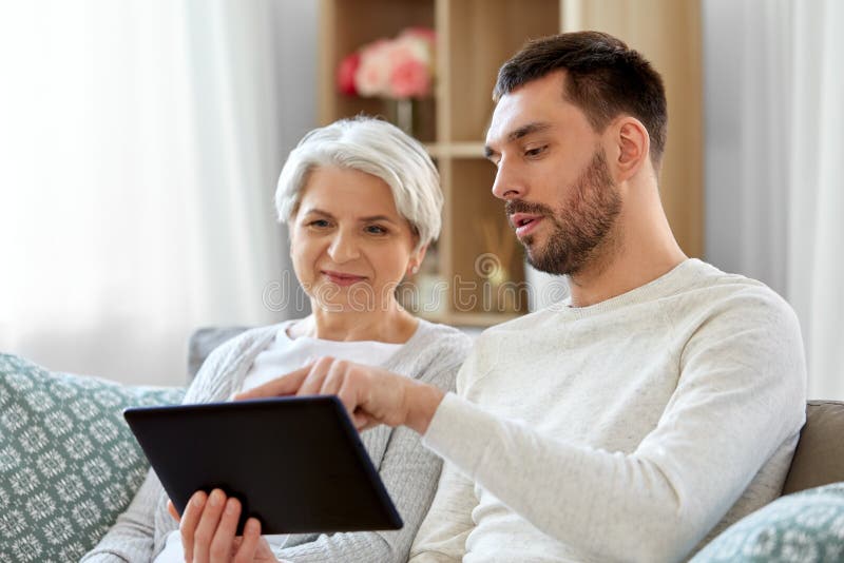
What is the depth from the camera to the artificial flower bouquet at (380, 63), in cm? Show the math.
Opposite edges: (337, 68), (435, 68)
Physical span across the line of sight ≈ 15.2 cm
Span in the image = 435 - 337 = 98 px
Focal length ≈ 1670 px
Distance from the camera = focal length · physical span / span in the image = 1670 · 15.2 / 98 = 259.0 cm
